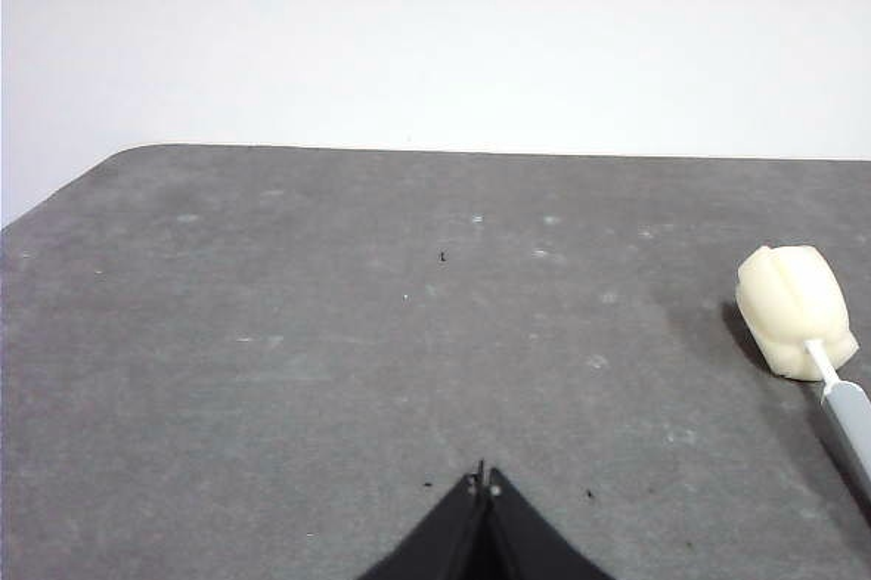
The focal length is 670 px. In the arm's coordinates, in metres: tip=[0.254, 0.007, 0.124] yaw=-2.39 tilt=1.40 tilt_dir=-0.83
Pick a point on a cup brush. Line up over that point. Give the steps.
Cup brush: at (827, 371)
Spot straight below the gripper: below the image
Gap right in the image ≈ 0.181 m
Gap up in the image ≈ 0.195 m
Image right, in the arm's axes = (cos(yaw), sin(yaw)) = (cos(-2.39), sin(-2.39)) = (-0.731, -0.683)
Image up, in the arm's axes = (-sin(yaw), cos(yaw)) = (0.683, -0.731)
Move = gap right × image right + gap up × image up = 0.181 × (-0.731, -0.683) + 0.195 × (0.683, -0.731) = (0.001, -0.266) m
Target = tip + move = (0.254, 0.007) + (0.001, -0.266) = (0.255, -0.259) m
Distance to move = √(0.001² + (-0.266)²) = 0.266 m
Lined up already (within 0.02 m)? 0.266 ≥ 0.02, so no
